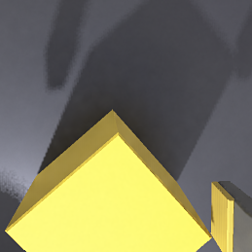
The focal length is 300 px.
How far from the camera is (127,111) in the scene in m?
0.163

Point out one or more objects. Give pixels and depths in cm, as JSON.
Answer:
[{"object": "block", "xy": [107, 220], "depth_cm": 11.5}]

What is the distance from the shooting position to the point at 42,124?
0.160 meters

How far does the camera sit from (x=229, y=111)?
16.7cm

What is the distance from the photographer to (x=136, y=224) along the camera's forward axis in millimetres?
116

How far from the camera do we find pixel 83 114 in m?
0.161
